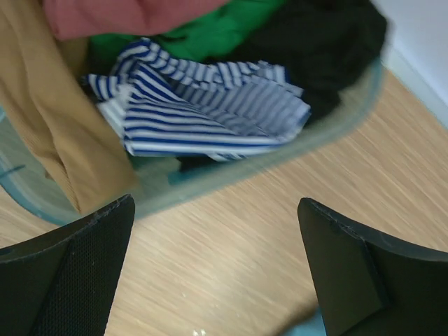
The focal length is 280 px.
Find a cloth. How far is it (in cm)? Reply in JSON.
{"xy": [63, 129], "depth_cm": 22.1}
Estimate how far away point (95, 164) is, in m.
0.24
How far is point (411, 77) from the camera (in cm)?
36.9
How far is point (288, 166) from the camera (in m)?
0.35
